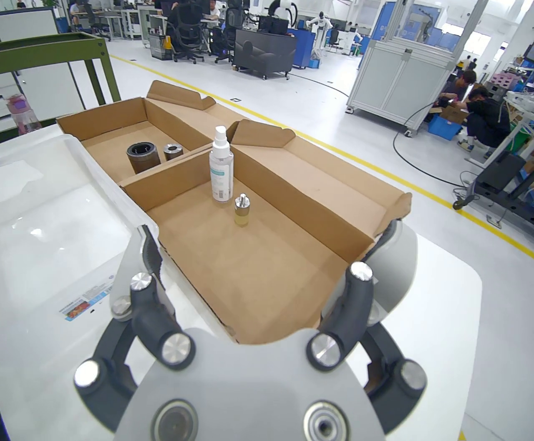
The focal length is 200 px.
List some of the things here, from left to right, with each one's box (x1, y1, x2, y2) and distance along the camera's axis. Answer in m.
- cardboard box: [60, 83, 411, 344]; 0.342 m
- black office chair: [82, 1, 111, 41]; 4.006 m
- small metal cylinder: [127, 142, 161, 174]; 0.354 m
- small metal cylinder: [164, 144, 184, 161]; 0.404 m
- black office chair: [167, 2, 204, 64]; 3.499 m
- white spray bottle: [209, 126, 234, 203]; 0.324 m
- black office chair: [215, 0, 245, 63]; 3.372 m
- small metal cylinder: [234, 193, 250, 226]; 0.327 m
- black office chair: [328, 28, 339, 53]; 5.945 m
- white metal cabinet: [347, 0, 488, 136]; 2.231 m
- blue plastic bin: [428, 114, 461, 141]; 2.466 m
- cardboard box: [440, 106, 469, 124]; 2.322 m

